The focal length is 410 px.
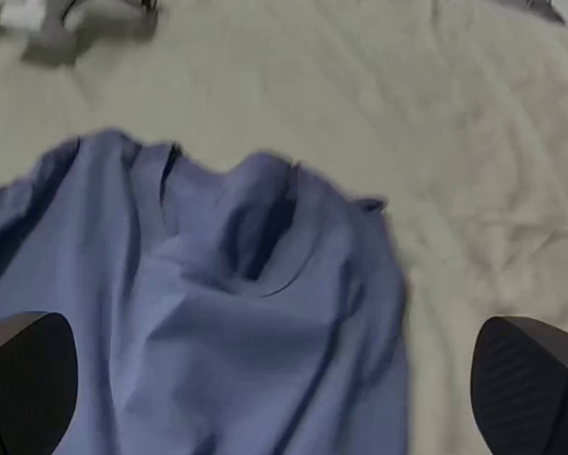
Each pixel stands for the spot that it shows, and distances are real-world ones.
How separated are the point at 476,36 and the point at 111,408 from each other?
77.7 cm

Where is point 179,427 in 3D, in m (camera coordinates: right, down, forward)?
(-0.054, 0.110, 0.206)

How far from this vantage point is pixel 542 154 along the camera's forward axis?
0.442 m

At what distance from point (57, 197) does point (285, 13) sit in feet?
1.443

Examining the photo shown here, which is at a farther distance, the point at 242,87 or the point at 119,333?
the point at 242,87

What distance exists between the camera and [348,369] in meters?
0.245

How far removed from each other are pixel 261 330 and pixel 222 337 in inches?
0.87

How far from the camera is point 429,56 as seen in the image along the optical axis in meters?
0.552

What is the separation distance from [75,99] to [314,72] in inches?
10.66

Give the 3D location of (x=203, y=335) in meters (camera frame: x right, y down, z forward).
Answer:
(-0.045, 0.063, 0.231)

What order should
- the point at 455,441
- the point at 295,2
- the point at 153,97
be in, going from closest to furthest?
the point at 455,441 → the point at 153,97 → the point at 295,2

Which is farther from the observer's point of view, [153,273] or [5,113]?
[5,113]

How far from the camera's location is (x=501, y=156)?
42.3 cm

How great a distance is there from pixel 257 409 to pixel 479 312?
0.176m

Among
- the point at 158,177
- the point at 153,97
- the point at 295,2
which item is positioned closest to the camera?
the point at 158,177

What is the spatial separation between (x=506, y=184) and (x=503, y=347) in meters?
0.355

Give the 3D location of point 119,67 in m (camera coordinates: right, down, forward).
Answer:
(-0.181, -0.168, 0.401)

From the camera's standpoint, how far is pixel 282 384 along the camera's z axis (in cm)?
23.1

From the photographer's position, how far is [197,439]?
8.06 inches

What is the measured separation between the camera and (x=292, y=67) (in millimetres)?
455

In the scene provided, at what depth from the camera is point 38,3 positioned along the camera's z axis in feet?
1.139

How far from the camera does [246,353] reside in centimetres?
23.5

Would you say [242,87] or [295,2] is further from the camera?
[295,2]
